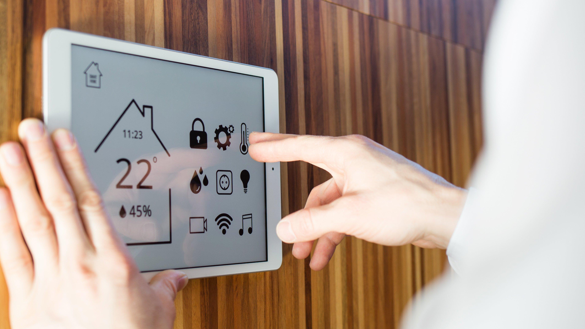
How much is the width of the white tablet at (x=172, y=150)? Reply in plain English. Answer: In reality, the white tablet at (x=172, y=150) is 17.9 centimetres wide.
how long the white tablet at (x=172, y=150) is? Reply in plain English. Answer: From one end to the other, the white tablet at (x=172, y=150) is roughly 27.0 centimetres.
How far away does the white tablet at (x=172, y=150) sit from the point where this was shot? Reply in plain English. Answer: The camera sees the white tablet at (x=172, y=150) at a depth of 53.4 centimetres.
